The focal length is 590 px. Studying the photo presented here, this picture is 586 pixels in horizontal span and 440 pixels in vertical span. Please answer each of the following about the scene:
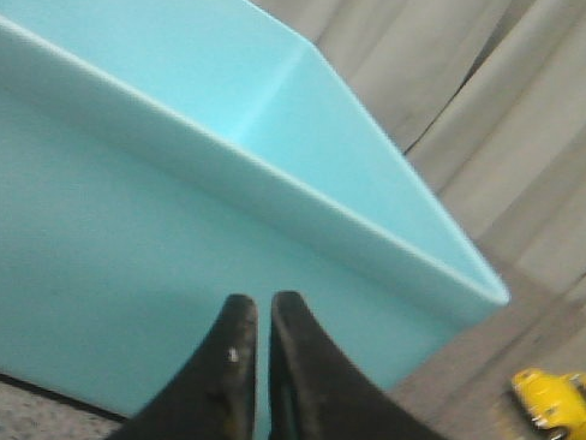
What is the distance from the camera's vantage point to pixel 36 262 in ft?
0.510

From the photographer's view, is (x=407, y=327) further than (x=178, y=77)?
No

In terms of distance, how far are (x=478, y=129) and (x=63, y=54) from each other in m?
0.655

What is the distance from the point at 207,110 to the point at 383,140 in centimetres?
20.5

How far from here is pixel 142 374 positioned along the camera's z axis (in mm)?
184

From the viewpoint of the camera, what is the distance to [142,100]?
133mm

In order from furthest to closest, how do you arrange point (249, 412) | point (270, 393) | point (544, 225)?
point (544, 225), point (270, 393), point (249, 412)

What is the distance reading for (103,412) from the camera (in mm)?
197

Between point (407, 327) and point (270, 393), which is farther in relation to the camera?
point (407, 327)

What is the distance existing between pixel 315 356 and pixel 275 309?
0.063ft

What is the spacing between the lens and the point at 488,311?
186 millimetres

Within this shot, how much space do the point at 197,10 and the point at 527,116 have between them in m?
0.484

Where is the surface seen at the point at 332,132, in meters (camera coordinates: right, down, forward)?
(0.023, -0.050, 0.342)

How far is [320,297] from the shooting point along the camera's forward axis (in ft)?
0.571

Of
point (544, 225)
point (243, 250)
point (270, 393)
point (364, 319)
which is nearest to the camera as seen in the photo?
point (270, 393)

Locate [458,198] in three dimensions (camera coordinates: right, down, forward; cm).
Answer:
(21.4, -2.8, 78.4)

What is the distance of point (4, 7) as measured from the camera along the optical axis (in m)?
0.396

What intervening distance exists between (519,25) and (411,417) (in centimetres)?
66.8

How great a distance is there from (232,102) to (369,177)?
205mm

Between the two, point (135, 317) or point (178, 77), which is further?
point (178, 77)

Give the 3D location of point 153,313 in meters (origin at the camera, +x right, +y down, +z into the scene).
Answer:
(-0.040, 0.027, 0.170)

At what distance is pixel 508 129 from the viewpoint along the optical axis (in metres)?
0.750

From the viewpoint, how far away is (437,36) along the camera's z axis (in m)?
0.634
